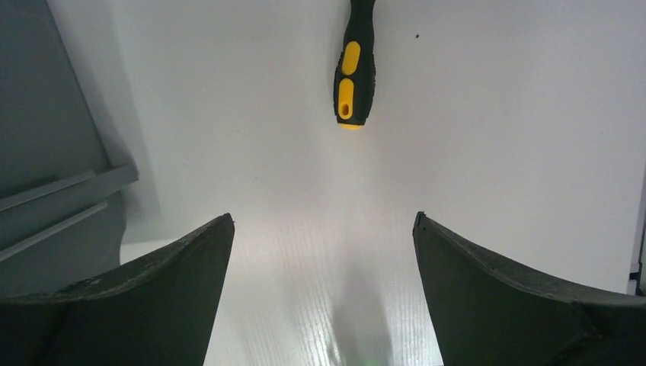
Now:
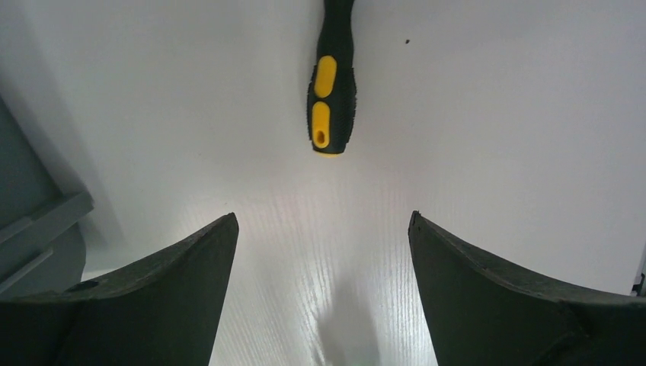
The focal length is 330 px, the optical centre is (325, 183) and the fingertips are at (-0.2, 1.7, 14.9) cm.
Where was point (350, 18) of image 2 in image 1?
[371, 13]
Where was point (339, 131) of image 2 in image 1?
[361, 105]
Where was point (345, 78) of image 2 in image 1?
[367, 61]
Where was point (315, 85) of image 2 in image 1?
[342, 66]
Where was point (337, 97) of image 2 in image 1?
[360, 75]
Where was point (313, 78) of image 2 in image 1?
[340, 62]
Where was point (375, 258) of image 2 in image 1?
[387, 245]
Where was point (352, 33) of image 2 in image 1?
[373, 26]
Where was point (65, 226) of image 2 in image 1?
[111, 191]
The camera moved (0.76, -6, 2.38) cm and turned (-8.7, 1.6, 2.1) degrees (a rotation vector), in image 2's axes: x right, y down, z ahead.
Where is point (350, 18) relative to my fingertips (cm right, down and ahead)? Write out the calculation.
In image 1: (371, 13)
Lens distortion: small
Without the rotation = (371, 13) rotated by (8.7, -1.6, -2.1) degrees = (358, -57)
Shift in y = -57 - 18 = -75 px
Pixels from centre = -57 - 183 = -240 px
Depth = (focal length · move down - pixels from centre · move ahead) / shift = (330 · (-6) - (-240) · 2.38) / (-75) = (-1980 - (-571.2)) / (-75) = -1408.8 / (-75) = 18.8 cm
Right of the camera = (x - centre x) · depth / focal length = (350 - 325) · 18.8 / 330 = 1.4 cm
Down from the camera = (y - centre y) · depth / focal length = (18 - 183) · 18.8 / 330 = -9.4 cm
Offset = (right, down, depth) - fingertips = (1.4, -9.4, 18.8) - (-0.2, 1.7, 14.9) = (1.6, -11.1, 3.9) cm
Between the fingers? no
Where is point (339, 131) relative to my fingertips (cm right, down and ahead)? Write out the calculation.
In image 1: (361, 105)
Lens distortion: small
Without the rotation = (361, 105) rotated by (8.7, -1.6, -2.1) degrees = (349, 49)
Shift in y = 49 - 131 = -82 px
Pixels from centre = 49 - 183 = -134 px
Depth = (focal length · move down - pixels from centre · move ahead) / shift = (330 · (-6) - (-134) · 2.38) / (-82) = (-1980 - (-318.92)) / (-82) = -1661.08 / (-82) = 20.3 cm
Right of the camera = (x - centre x) · depth / focal length = (339 - 325) · 20.3 / 330 = 0.9 cm
Down from the camera = (y - centre y) · depth / focal length = (131 - 183) · 20.3 / 330 = -3.2 cm
Offset = (right, down, depth) - fingertips = (0.9, -3.2, 20.3) - (-0.2, 1.7, 14.9) = (1.1, -4.9, 5.4) cm
Between the fingers? no
